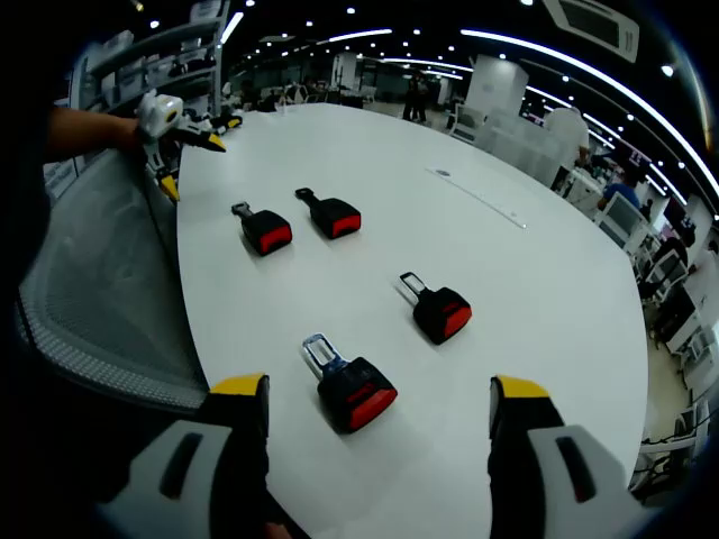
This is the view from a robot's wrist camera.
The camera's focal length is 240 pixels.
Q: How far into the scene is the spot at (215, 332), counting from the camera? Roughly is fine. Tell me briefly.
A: 20 centimetres from the camera.
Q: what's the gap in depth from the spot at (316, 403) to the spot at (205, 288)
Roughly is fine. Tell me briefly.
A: About 6 centimetres.
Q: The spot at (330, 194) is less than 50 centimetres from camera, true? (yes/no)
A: yes
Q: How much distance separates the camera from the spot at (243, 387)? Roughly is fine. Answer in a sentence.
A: That's 7 centimetres.
